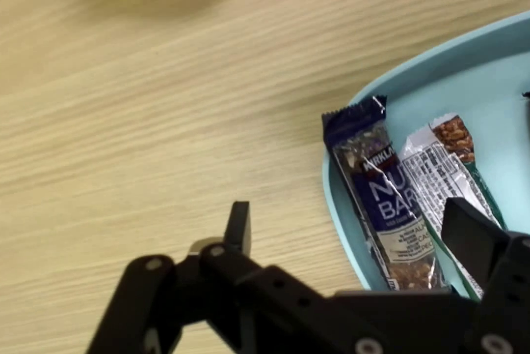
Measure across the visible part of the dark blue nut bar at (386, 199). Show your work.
Actual size ≈ 3.6 cm
Opposite edges: (355, 210), (413, 190)
Apparent size = √((413 - 355)² + (210 - 190)²) = 61 px
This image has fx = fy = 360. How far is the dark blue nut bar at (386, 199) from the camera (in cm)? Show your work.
Depth = focal length · actual size / apparent size = 360 · 3.6 / 61 = 21.2 cm
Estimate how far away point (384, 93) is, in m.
0.218
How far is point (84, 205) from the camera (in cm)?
29.2
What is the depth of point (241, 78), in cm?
23.9
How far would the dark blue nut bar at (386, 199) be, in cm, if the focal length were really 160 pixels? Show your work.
Depth = focal length · actual size / apparent size = 160 · 3.6 / 61 = 9.4 cm
